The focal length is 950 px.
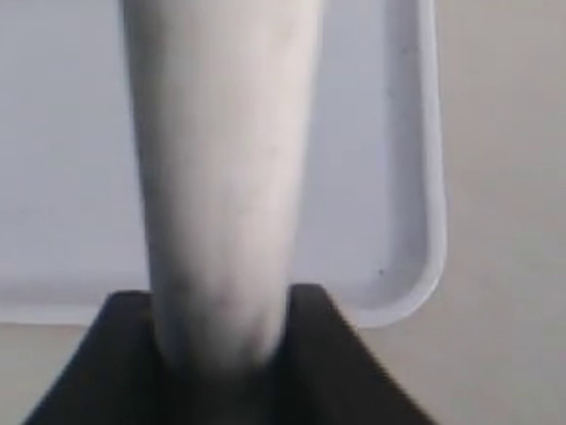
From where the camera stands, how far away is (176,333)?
9.6 cm

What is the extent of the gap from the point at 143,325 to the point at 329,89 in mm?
292

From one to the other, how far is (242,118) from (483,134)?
32.4 cm

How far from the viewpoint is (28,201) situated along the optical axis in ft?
1.27

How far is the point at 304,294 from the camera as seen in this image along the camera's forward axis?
116mm

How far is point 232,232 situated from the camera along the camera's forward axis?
0.08 meters

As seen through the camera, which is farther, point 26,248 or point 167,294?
point 26,248

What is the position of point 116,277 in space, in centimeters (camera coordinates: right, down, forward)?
(-6.6, 2.6, 38.0)

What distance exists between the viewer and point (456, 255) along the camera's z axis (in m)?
0.38

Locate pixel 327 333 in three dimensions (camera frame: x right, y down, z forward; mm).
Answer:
(5, 13, 105)

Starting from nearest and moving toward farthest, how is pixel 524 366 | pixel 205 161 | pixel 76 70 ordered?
pixel 205 161 → pixel 524 366 → pixel 76 70

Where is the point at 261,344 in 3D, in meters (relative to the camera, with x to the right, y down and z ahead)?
(-0.002, 0.013, 0.099)

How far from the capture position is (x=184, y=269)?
87 millimetres

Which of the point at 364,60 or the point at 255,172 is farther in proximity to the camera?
the point at 364,60

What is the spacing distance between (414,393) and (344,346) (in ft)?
0.90

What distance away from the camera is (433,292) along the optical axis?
374mm

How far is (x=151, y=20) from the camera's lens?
0.217 feet

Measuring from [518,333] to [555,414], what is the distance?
30 mm

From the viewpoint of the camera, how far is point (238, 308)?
0.299ft

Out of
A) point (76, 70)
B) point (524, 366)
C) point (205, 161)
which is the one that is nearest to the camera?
point (205, 161)

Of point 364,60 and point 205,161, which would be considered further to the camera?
point 364,60
